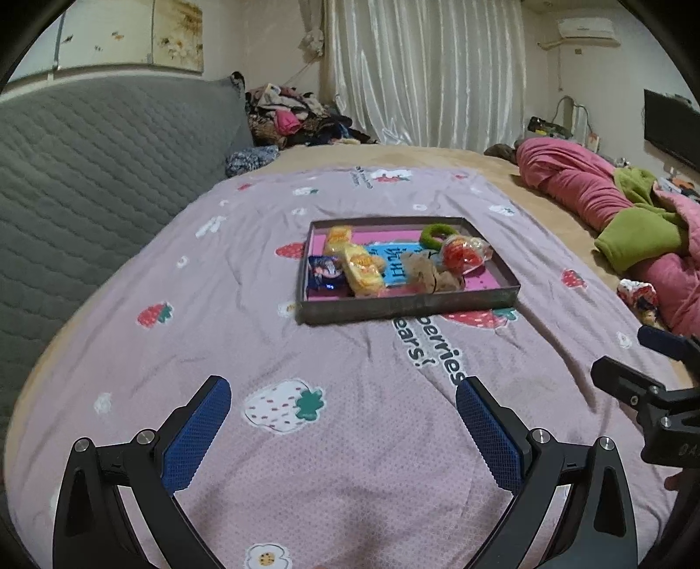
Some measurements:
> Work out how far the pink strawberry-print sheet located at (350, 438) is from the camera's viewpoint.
Around 21.1 centimeters.
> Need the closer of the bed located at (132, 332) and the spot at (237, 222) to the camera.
The bed located at (132, 332).
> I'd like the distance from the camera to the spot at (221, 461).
Around 18.5 centimeters.
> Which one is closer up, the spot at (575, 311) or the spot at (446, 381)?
The spot at (446, 381).
